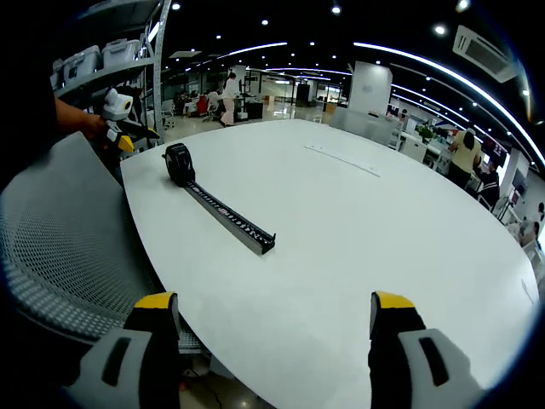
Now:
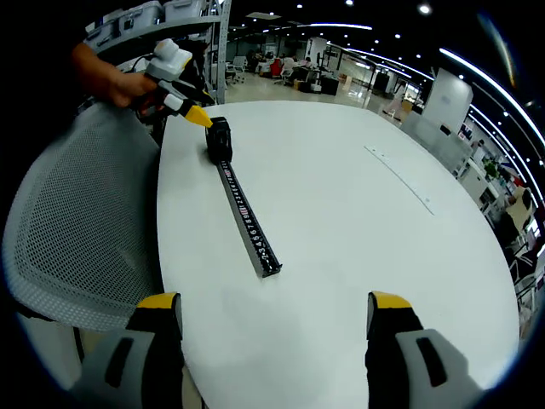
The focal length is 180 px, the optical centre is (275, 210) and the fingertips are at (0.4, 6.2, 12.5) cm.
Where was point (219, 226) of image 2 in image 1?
[205, 229]
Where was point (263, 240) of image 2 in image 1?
[250, 225]
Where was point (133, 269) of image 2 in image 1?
[130, 281]
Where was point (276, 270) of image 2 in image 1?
[271, 242]
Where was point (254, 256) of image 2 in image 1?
[247, 240]
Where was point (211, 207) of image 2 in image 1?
[191, 217]
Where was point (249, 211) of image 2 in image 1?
[228, 209]
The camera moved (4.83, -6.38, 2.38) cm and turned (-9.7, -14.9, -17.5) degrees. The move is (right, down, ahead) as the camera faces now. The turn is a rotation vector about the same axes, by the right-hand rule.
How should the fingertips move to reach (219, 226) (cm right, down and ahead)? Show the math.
Match in image 1: (205, 229)
Lens distortion: small
Without the rotation = (205, 229) rotated by (9.7, 14.9, 17.5) degrees = (256, 185)
Shift in y = 185 - 226 = -41 px
Pixels from centre = 185 - 210 = -25 px
Depth = (focal length * move down - pixels from centre * move ahead) / shift = (180 * (-6.38) - (-25) * 2.38) / (-41) = (-1148.4 - (-59.5)) / (-41) = -1088.9 / (-41) = 26.6 cm
Right of the camera ~ -8.7 cm
Down from the camera ~ 2.4 cm
Offset = (right, down, depth) - fingertips = (-8.7, 2.4, 26.6) - (0.4, 6.2, 12.5) = (-9.1, -3.8, 14.1) cm
Would closing now pinch that exact spot? no
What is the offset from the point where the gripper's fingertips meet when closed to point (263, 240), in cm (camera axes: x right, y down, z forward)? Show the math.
Match in image 1: (250, 225)
Lens distortion: small
Without the rotation = (250, 225) rotated by (9.7, 14.9, 17.5) degrees = (298, 194)
Shift in y = 194 - 240 = -46 px
Pixels from centre = 194 - 210 = -16 px
Depth = (focal length * move down - pixels from centre * move ahead) / shift = (180 * (-6.38) - (-16) * 2.38) / (-46) = (-1148.4 - (-38.08)) / (-46) = -1110.32 / (-46) = 24.1 cm
Right of the camera = (x - centre x) * depth / focal length = (263 - 275) * 24.1 / 180 = -1.6 cm
Down from the camera = (y - centre y) * depth / focal length = (240 - 210) * 24.1 / 180 = 4.0 cm
Offset = (right, down, depth) - fingertips = (-1.6, 4.0, 24.1) - (0.4, 6.2, 12.5) = (-2.0, -2.2, 11.6) cm
Would closing now pinch that exact spot? no
